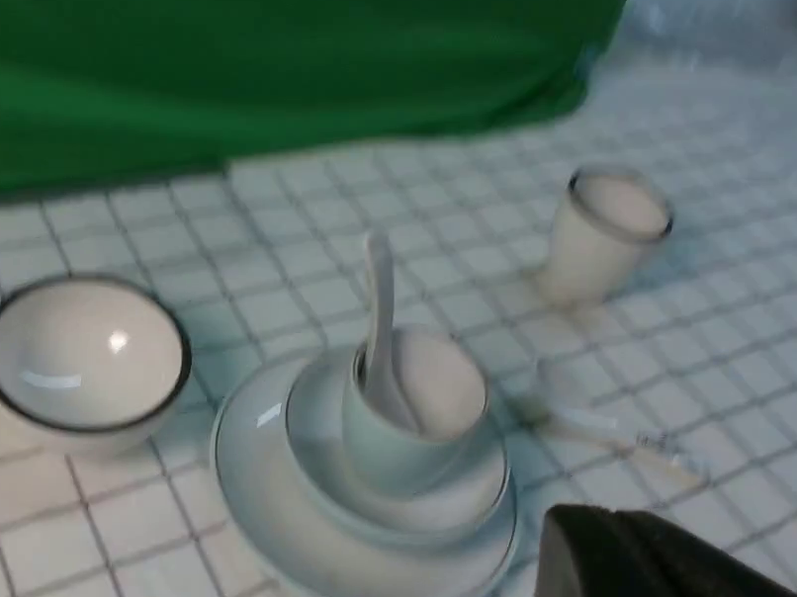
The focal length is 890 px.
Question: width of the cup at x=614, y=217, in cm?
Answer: About 7.0 centimeters across.

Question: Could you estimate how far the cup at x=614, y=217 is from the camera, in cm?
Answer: 66.3 centimeters.

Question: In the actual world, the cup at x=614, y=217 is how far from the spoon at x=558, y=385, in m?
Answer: That's roughly 0.147 meters.

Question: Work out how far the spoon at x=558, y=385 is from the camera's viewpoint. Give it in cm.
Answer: The camera is 60.6 centimeters from the spoon at x=558, y=385.

